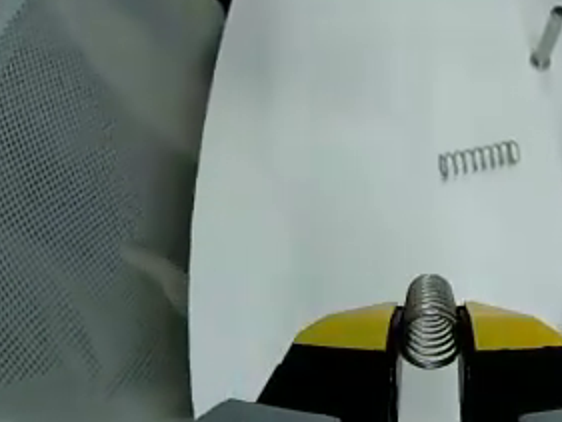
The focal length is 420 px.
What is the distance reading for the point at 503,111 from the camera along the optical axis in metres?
0.257

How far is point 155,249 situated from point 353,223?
0.554 ft

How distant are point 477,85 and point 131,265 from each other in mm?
297

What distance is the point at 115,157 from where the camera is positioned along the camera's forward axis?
302 millimetres

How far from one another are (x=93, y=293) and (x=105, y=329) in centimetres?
2.8

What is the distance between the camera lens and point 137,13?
0.292 metres

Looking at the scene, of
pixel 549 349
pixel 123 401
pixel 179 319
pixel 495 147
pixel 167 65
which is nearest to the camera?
pixel 549 349

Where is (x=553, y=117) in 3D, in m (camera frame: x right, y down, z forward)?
(0.187, -0.062, 0.244)

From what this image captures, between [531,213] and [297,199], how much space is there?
151 millimetres

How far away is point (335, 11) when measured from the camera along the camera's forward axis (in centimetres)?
32.4

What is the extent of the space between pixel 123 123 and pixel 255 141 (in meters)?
0.104

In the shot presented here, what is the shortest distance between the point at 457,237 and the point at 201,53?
25.3 centimetres

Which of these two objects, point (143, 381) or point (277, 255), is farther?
point (143, 381)

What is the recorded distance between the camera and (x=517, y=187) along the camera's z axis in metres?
0.239

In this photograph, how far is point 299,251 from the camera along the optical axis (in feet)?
0.875

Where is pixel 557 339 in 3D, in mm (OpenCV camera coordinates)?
(58, 32, 77)

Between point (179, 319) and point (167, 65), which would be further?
point (179, 319)

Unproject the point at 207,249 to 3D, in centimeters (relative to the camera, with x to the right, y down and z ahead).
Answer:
(-5.1, 2.6, 28.5)

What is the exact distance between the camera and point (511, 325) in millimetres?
89

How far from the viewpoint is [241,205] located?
11.31 inches

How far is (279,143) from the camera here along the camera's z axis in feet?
0.969

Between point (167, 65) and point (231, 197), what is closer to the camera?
point (231, 197)

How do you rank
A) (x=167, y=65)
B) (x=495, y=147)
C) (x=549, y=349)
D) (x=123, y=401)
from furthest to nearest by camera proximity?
(x=167, y=65)
(x=123, y=401)
(x=495, y=147)
(x=549, y=349)
